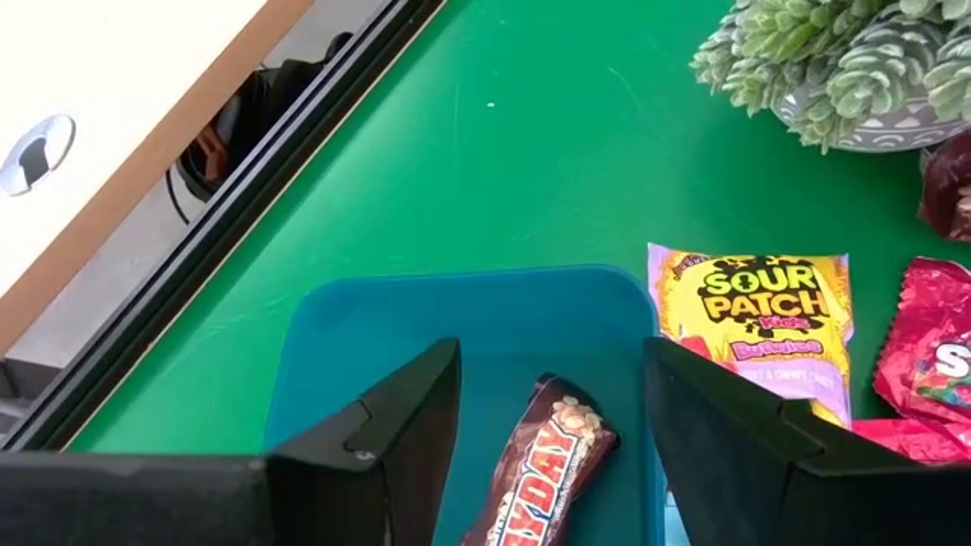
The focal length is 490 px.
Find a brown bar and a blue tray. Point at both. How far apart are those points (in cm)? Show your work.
Brown bar: at (540, 464), depth ~ 16.9 cm
Blue tray: at (454, 317), depth ~ 19.9 cm
Offset across the image ~ 5.8 cm
Depth offset = 19.9 - 16.9 = 3.0 cm
Straight-line distance = sqrt(offset across the image**2 + depth offset**2) = sqrt(5.8**2 + 3.0**2) = 6.5 cm
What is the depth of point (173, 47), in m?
0.369
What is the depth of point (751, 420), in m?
0.067
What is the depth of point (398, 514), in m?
0.065
